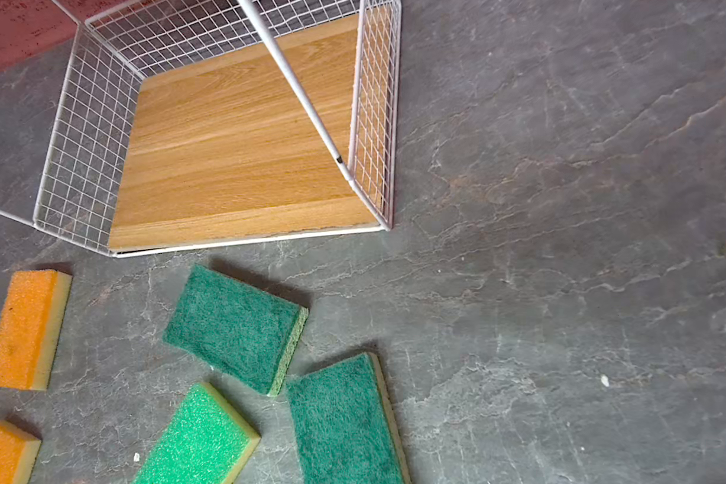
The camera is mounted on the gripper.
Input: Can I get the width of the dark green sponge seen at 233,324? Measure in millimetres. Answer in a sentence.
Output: The span of the dark green sponge seen at 233,324 from edge to edge is 66mm.
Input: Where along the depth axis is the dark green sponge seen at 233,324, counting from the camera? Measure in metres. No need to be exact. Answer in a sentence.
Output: The camera is separated from the dark green sponge seen at 233,324 by 0.32m.
